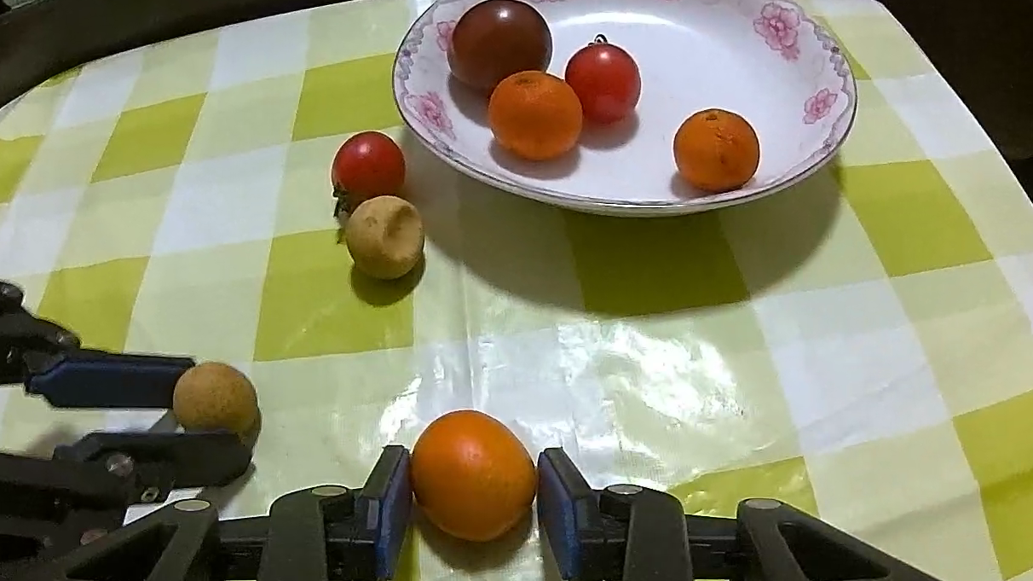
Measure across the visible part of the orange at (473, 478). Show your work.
Actual size ≈ 3.2 cm
Endpoints: (473, 410), (473, 543)
Size in pixels = 543 − 410 = 133 px
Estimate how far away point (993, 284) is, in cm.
18.2
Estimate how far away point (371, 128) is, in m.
0.27
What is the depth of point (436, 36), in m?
0.26
